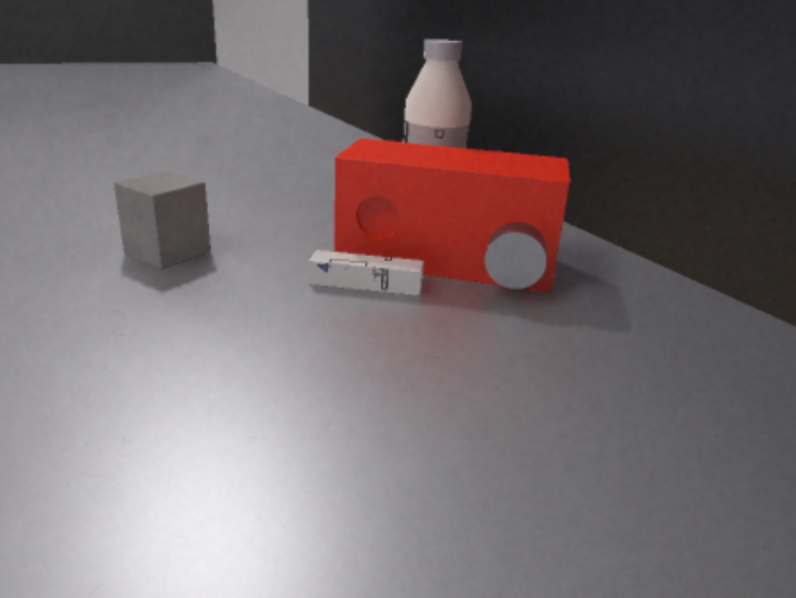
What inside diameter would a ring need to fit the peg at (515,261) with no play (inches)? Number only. 1.6
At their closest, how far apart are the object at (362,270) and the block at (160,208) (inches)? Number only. 3.6
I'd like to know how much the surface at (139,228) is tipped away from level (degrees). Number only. 90
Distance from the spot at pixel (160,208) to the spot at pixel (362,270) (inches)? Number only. 5.8
